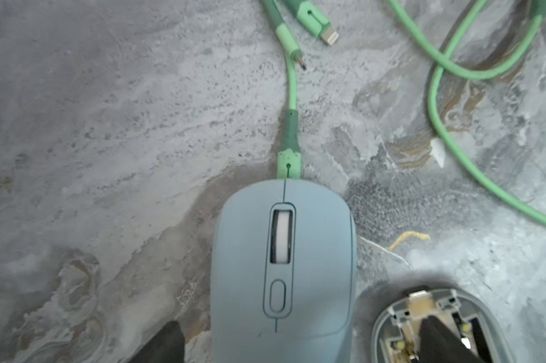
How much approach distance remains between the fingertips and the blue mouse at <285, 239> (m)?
Roughly 0.019 m.
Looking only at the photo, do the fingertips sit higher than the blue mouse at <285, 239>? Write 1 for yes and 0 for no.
0.
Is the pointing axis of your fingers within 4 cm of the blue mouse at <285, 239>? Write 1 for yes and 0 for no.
1
